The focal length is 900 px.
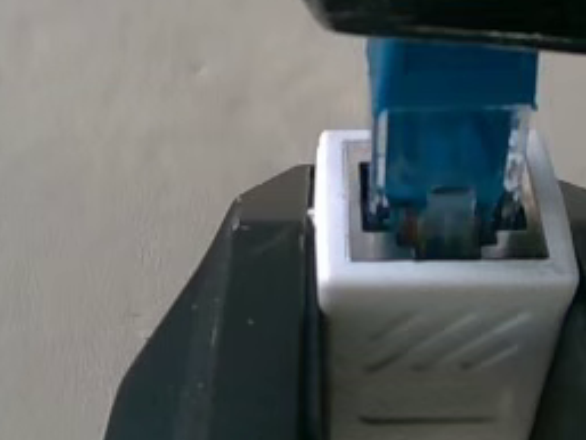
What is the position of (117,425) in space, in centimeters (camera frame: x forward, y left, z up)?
(6.4, 1.2, -1.4)

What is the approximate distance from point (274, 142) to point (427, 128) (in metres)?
0.05

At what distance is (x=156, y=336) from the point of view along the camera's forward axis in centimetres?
7.0

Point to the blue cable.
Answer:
(450, 92)

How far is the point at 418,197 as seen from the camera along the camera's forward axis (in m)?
0.07

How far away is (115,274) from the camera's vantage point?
0.351ft

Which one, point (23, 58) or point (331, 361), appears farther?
point (23, 58)

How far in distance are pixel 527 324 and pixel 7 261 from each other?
0.202ft

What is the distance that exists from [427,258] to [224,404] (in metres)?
0.02

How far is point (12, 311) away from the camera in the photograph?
104mm

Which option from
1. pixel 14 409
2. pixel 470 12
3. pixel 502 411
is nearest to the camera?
pixel 470 12

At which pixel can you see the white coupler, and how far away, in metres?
(436, 331), 0.073 metres

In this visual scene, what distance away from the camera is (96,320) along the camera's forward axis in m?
0.10

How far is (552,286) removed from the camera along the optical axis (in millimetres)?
70

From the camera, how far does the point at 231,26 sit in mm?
117

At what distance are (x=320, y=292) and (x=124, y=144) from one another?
0.05m

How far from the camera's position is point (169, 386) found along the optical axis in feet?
0.21

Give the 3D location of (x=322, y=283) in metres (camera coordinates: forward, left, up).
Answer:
(0.070, -0.002, -0.005)

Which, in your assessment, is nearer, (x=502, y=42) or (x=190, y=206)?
(x=502, y=42)
